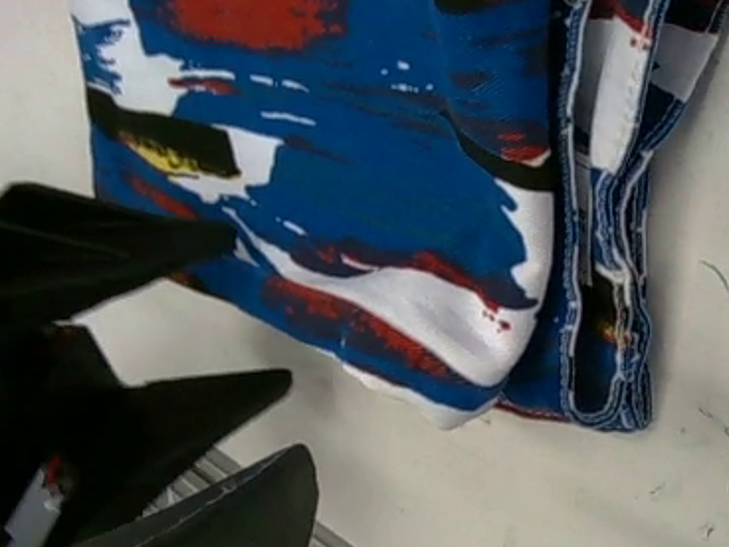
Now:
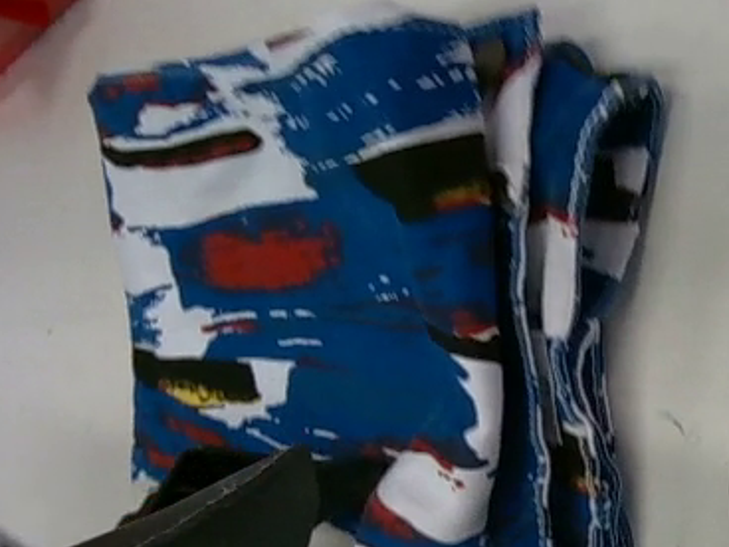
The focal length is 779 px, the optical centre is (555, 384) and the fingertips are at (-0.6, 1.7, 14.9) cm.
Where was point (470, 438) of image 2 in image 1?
[518, 276]
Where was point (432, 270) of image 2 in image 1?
[478, 76]
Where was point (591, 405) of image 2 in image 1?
[629, 246]
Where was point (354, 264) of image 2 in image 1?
[363, 38]
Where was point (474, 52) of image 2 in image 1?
out of view
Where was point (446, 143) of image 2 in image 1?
out of view
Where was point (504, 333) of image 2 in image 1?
[552, 159]
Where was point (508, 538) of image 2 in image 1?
[523, 376]
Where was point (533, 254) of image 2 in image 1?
[590, 60]
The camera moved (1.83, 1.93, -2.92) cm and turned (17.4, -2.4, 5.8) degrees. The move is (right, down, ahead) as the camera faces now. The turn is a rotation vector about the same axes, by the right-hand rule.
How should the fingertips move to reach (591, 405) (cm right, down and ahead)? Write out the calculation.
In image 1: (629, 246)
Lens distortion: small
Without the rotation = (629, 246) rotated by (-17.4, 2.4, -5.8) degrees = (659, 476)
Disparity in y = 476 - 405 = 71 px
Pixels from centre = 476 - 384 = 92 px
Depth = (focal length * move down - pixels from centre * move ahead) / disparity = (779 * 1.93 - 92 * (-2.92)) / 71 = (1503.47 - (-268.64)) / 71 = 1772.11 / 71 = 25.0 cm
Right of the camera = (x - centre x) * depth / focal length = (591 - 555) * 25.0 / 779 = 1.2 cm
Down from the camera = (y - centre y) * depth / focal length = (405 - 384) * 25.0 / 779 = 0.7 cm
Offset = (right, down, depth) - fingertips = (1.2, 0.7, 25.0) - (-0.6, 1.7, 14.9) = (1.8, -1.0, 10.1) cm
Between the fingers? no
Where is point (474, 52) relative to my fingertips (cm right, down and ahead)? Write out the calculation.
In image 1: out of view, so can't triangulate
Estimated depth ~ 23.8 cm
Right of the camera = (x - centre x) * depth / focal length = (474 - 555) * 23.8 / 779 = -2.5 cm
Down from the camera = (y - centre y) * depth / focal length = (52 - 384) * 23.8 / 779 = -10.1 cm
Offset = (right, down, depth) - fingertips = (-2.5, -10.1, 23.8) - (-0.6, 1.7, 14.9) = (-1.9, -11.8, 8.9) cm
Between the fingers? no
